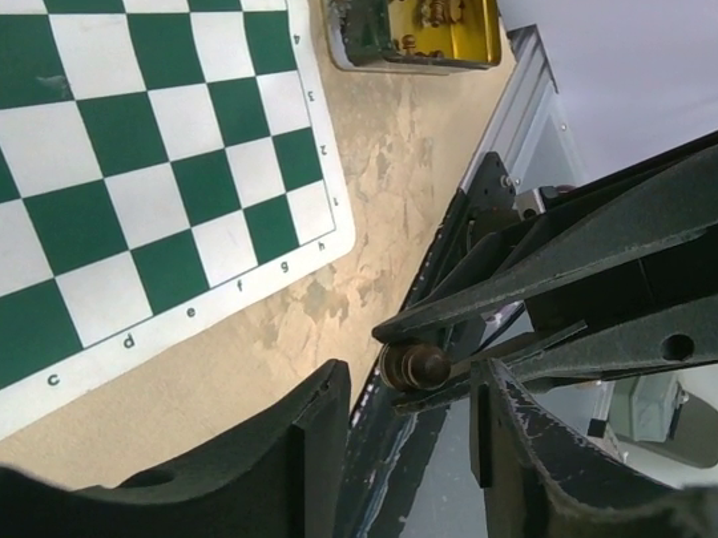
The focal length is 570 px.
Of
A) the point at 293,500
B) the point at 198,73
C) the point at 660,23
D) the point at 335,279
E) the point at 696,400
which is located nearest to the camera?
the point at 293,500

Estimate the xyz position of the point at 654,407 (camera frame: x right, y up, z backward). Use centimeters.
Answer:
(111.5, -52.4, -201.0)

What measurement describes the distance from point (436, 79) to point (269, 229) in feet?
0.798

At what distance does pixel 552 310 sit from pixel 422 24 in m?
0.378

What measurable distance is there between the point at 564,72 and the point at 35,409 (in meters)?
0.661

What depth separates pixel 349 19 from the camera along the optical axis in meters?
0.398

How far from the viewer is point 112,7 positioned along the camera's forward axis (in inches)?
11.82

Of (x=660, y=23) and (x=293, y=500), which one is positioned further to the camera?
(x=660, y=23)

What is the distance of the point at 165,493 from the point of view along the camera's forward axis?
6.7 cm

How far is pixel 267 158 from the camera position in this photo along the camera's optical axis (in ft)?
1.231

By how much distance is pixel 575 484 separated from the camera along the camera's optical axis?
6.8 cm

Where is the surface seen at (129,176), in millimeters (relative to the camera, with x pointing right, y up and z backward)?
(-114, 47, -309)

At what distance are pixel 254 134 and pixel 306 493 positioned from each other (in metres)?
0.302

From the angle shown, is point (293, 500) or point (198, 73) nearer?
point (293, 500)

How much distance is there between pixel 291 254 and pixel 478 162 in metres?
0.269

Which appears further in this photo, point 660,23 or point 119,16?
point 660,23

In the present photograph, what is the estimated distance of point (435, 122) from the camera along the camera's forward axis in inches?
20.59

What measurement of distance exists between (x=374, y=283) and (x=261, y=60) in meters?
0.184

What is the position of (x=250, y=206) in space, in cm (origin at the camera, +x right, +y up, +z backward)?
(-6.5, 3.8, -36.7)

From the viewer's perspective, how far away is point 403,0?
475mm

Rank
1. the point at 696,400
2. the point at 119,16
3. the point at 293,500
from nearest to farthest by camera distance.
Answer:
the point at 293,500 < the point at 119,16 < the point at 696,400

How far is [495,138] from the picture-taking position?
607 mm

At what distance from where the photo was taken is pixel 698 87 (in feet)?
2.032
